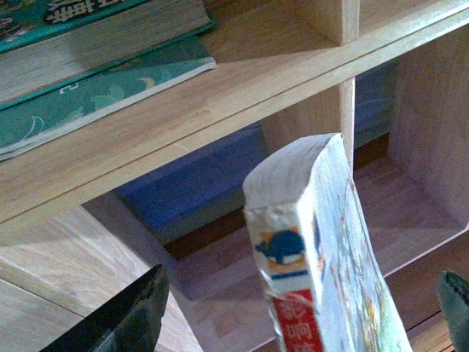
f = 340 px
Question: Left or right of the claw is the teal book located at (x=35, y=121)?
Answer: left

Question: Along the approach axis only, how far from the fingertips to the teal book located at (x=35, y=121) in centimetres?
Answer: 20

